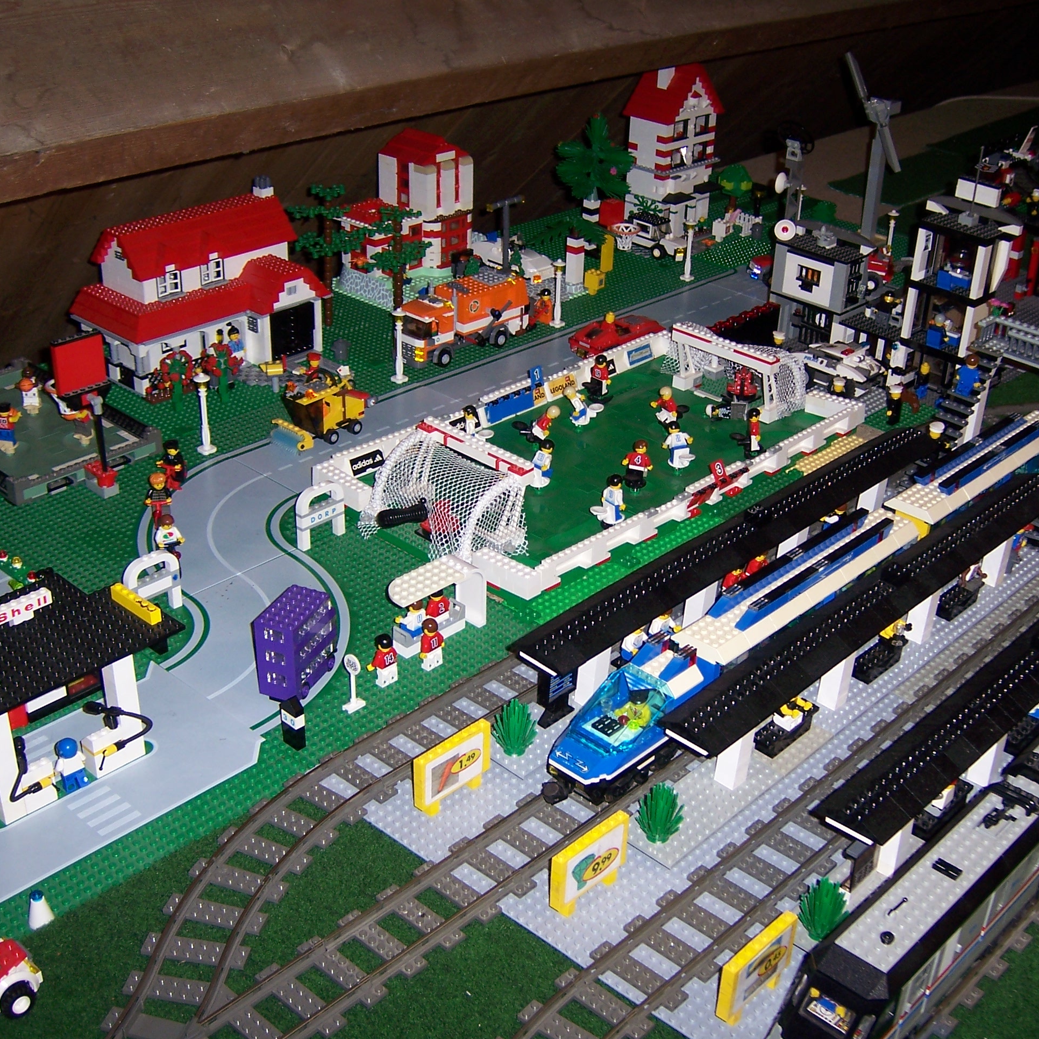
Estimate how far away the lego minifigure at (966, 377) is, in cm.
143.4
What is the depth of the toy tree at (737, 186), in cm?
218.9
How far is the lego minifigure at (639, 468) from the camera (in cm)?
138.4
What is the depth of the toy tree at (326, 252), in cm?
171.5
